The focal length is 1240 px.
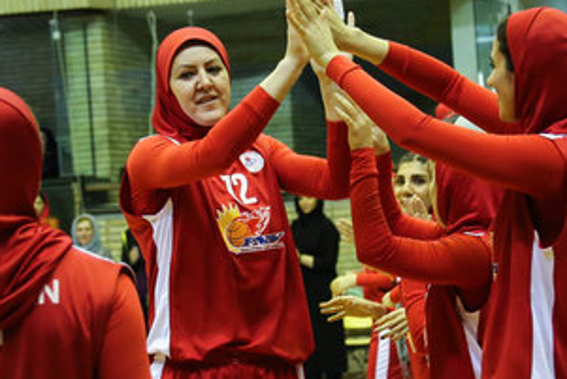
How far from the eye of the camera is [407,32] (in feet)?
51.7

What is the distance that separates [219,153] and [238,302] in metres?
0.51

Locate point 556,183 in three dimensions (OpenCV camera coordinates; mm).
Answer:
(597, -12, 2728)

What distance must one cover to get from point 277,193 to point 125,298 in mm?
1557

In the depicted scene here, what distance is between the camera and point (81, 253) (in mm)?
2217

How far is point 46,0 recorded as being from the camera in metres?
14.5

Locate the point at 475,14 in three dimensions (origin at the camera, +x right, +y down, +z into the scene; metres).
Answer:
(2.38, -2.17, 15.51)

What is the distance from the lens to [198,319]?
11.4 feet

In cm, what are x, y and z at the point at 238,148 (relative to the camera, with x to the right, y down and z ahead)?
(-12, -11, 319)

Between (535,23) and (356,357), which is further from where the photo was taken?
(356,357)

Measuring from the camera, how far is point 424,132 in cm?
277

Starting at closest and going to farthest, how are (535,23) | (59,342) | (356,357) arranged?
(59,342), (535,23), (356,357)

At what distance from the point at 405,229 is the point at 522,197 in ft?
3.17

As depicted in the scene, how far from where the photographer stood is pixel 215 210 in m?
3.57

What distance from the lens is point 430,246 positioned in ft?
10.4

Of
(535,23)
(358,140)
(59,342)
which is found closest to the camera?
(59,342)

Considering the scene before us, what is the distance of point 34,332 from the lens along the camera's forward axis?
2.10m

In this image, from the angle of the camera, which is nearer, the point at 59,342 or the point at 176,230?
the point at 59,342

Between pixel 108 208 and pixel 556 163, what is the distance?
37.6 feet

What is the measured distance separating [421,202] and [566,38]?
2.75m

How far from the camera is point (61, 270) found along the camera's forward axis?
7.07 ft

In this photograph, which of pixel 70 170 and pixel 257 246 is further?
pixel 70 170

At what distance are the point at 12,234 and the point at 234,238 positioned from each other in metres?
1.46
